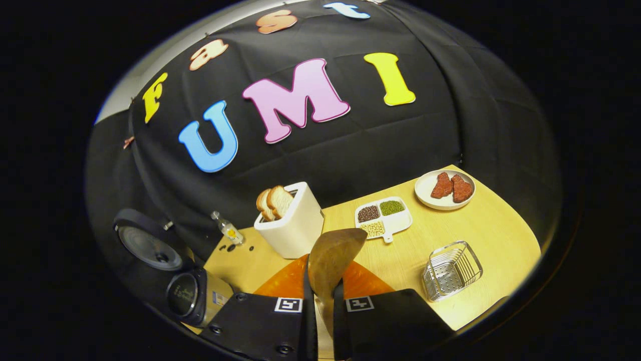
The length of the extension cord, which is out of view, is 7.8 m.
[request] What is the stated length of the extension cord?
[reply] 7.8 m
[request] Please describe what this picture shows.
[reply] A gripper holds a brown utensil over a light wooden table with a white toaster, a wire basket and dishes of food, in front of a black backdrop decorated with colourful letters.
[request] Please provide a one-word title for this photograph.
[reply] Tabletop
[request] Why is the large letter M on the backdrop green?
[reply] It is pink, not green.
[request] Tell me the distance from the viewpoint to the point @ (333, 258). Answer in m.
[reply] 0.089 m
